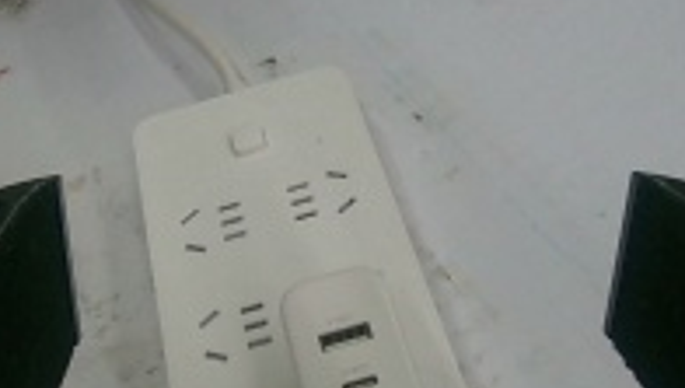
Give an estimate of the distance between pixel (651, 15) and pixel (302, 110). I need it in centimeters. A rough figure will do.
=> about 16 cm
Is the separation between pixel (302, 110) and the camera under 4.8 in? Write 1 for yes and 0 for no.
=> 0
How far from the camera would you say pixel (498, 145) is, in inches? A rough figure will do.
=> about 12 in
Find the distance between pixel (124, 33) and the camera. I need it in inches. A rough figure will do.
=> about 15 in
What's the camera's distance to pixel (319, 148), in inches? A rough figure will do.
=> about 11 in
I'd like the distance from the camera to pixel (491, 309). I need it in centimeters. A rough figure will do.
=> about 27 cm
